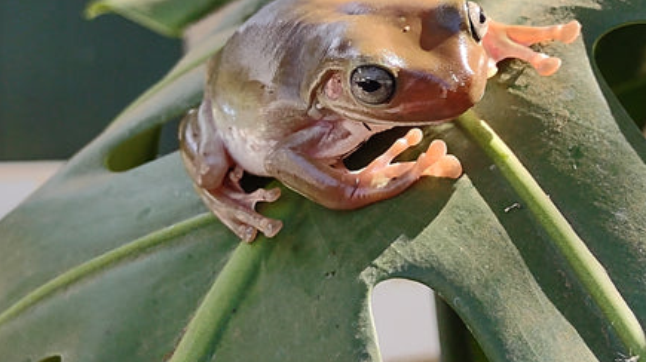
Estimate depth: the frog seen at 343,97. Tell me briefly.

It's roughly 21.6 centimeters from the lens.

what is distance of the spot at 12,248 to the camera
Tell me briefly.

Roughly 25.9 centimeters from the viewpoint.

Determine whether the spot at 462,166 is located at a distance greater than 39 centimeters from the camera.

No.

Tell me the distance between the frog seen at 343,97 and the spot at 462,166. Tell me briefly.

approx 2.3 centimeters

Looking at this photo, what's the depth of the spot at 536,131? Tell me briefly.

Approximately 20.7 centimeters.

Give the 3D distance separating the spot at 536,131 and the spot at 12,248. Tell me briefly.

About 11.0 centimeters.

